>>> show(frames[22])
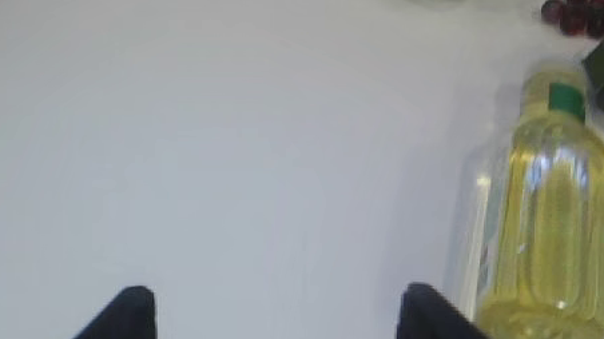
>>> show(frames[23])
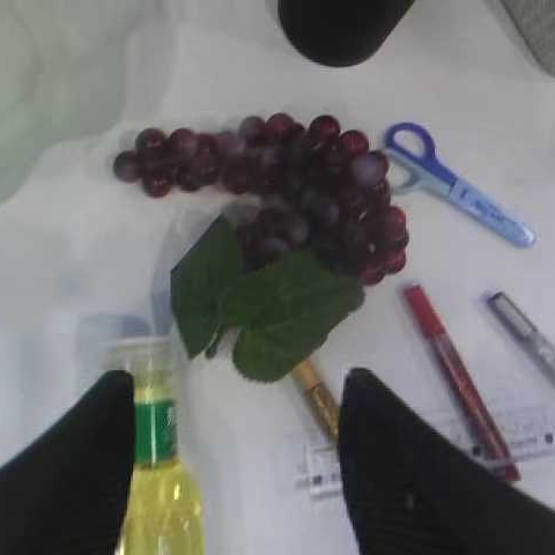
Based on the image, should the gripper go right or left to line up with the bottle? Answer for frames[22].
Right

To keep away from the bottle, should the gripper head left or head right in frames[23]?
Right

